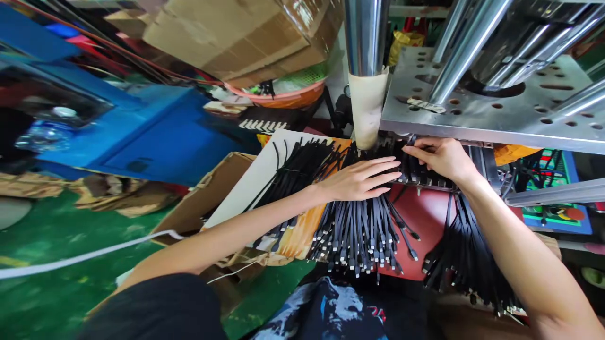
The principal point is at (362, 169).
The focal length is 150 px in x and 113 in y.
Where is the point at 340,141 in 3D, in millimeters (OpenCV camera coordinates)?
(-63, -109, 433)

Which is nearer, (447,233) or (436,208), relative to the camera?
(447,233)

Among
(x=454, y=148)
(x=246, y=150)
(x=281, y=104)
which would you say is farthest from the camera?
(x=246, y=150)

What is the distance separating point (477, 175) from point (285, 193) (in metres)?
0.368

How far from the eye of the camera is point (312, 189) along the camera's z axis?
0.909 feet

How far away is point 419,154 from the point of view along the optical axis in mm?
264

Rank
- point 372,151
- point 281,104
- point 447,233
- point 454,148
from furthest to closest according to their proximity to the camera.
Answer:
point 281,104, point 372,151, point 447,233, point 454,148

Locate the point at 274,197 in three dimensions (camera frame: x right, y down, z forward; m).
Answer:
(-0.198, 0.082, 0.331)

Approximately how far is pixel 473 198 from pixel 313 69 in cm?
62.9

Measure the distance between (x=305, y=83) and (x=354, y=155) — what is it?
1.311 ft

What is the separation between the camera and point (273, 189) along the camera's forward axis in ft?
1.104

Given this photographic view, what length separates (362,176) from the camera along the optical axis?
26.0 centimetres

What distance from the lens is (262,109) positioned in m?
0.574

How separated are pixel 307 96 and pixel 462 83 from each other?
1.644ft

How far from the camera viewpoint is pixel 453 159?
233mm

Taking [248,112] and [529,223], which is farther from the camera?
[248,112]

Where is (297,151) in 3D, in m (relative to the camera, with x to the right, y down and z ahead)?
(-0.182, -0.068, 0.414)

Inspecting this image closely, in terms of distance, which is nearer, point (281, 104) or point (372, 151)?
point (372, 151)

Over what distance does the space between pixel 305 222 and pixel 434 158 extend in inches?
12.46

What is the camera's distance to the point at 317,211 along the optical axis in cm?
33.9

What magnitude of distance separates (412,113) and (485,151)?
0.240m

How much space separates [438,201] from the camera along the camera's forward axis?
1.178ft

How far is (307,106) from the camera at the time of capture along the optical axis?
0.582m
